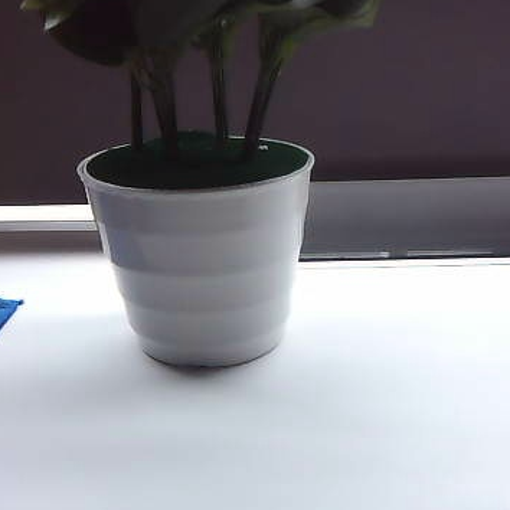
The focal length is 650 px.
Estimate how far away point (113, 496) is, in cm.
34.0
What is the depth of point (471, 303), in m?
0.539
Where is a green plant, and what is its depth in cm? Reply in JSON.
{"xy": [143, 30], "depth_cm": 35.7}
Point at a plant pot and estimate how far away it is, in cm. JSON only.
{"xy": [203, 258], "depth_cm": 39.5}
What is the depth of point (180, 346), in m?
0.442
